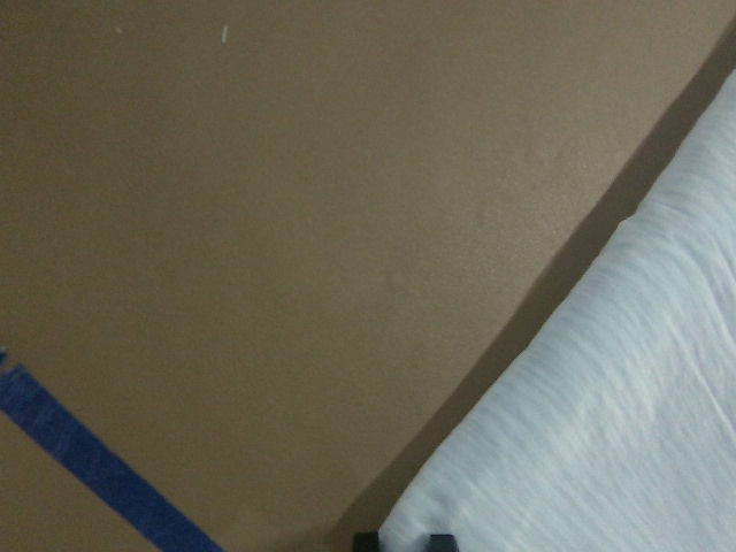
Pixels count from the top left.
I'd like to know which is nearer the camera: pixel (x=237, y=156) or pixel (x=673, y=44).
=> Pixel (x=237, y=156).
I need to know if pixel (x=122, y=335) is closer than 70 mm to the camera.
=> No.
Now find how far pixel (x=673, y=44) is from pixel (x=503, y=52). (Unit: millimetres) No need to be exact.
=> 83 mm.
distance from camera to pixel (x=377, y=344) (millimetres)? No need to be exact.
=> 165 mm.
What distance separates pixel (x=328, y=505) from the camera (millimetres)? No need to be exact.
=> 158 mm.
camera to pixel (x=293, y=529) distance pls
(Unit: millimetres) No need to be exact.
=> 154 mm.
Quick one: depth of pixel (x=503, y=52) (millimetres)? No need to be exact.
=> 184 mm.
